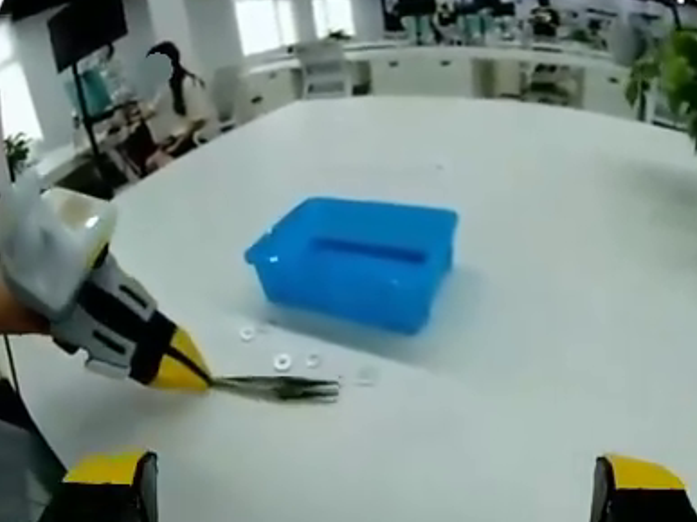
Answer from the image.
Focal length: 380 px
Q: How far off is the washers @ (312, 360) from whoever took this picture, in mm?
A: 292
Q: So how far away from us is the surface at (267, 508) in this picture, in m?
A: 0.20
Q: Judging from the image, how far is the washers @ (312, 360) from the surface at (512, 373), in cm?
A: 15
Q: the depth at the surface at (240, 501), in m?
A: 0.20
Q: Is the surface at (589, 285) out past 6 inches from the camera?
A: Yes.
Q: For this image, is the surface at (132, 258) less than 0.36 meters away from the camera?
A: No.
